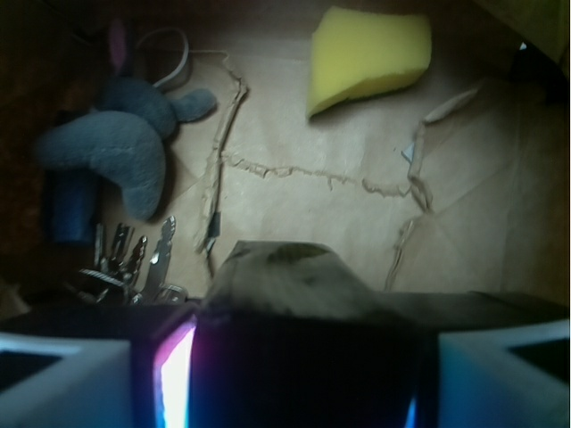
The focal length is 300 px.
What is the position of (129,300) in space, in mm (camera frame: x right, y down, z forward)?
(-81, 47, 166)

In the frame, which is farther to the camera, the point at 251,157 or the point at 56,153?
the point at 251,157

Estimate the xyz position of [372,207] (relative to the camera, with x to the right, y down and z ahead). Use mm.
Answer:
(54, -6, 155)

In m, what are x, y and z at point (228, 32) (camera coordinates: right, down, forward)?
(-0.023, -0.101, 0.155)

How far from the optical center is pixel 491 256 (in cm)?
14.5

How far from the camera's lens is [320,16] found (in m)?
0.147

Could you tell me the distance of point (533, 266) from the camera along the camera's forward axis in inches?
5.27

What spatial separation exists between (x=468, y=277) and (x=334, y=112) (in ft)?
0.366

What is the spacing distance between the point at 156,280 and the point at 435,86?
0.182 meters

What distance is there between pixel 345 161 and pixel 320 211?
3.0cm

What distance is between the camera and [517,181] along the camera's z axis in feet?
0.454

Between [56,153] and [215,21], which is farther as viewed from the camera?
[215,21]

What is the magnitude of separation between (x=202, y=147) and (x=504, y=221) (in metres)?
0.163

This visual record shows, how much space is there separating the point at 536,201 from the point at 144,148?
0.189 metres

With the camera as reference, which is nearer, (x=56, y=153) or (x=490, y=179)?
(x=56, y=153)

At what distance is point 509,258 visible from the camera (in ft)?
0.463

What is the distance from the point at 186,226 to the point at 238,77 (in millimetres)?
87

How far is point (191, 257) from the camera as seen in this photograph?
0.162 meters

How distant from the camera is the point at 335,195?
0.158 metres

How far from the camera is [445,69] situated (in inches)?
5.66

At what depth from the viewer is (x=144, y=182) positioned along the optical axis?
0.139 metres
